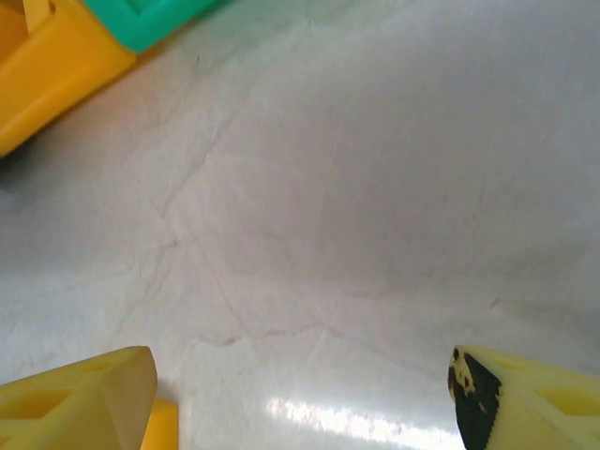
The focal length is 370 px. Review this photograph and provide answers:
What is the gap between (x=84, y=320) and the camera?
0.710 ft

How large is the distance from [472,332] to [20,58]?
8.29 inches

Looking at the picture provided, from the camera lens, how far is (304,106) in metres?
0.145

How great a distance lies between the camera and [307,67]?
0.144 m

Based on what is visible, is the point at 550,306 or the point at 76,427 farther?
the point at 550,306

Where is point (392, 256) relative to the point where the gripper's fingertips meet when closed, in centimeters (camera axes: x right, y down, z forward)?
(3.2, -2.5, 3.5)

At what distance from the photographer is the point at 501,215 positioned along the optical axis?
4.40 inches

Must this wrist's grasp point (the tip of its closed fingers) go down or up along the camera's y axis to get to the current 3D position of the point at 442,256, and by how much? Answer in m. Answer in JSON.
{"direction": "up", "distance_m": 0.025}

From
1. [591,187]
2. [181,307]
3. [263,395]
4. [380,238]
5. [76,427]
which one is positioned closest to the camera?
[76,427]

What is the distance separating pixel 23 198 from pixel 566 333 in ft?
1.003

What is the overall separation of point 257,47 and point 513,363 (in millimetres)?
145

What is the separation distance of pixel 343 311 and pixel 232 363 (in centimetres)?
6.0

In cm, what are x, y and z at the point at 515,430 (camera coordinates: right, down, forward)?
(4.0, 3.7, 6.6)

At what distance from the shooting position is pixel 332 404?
0.457 ft

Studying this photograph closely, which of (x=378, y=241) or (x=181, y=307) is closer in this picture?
(x=378, y=241)

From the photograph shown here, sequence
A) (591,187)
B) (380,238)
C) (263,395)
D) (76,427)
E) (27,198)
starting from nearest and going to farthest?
(76,427) < (591,187) < (380,238) < (263,395) < (27,198)

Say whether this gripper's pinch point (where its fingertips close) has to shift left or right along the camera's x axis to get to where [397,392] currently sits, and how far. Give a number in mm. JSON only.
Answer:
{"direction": "right", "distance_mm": 34}

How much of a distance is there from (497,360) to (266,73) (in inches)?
5.16

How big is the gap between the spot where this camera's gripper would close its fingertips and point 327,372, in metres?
0.053

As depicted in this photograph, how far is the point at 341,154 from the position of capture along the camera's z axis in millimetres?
137

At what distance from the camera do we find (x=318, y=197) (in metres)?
0.142

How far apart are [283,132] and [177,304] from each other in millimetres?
97

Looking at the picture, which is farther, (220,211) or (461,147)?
(220,211)

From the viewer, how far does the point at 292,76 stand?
147 millimetres

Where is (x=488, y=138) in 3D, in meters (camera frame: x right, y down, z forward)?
(0.060, -0.027, 0.113)

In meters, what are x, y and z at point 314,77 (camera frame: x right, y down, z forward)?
(0.007, -0.058, 0.142)

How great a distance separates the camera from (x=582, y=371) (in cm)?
10.2
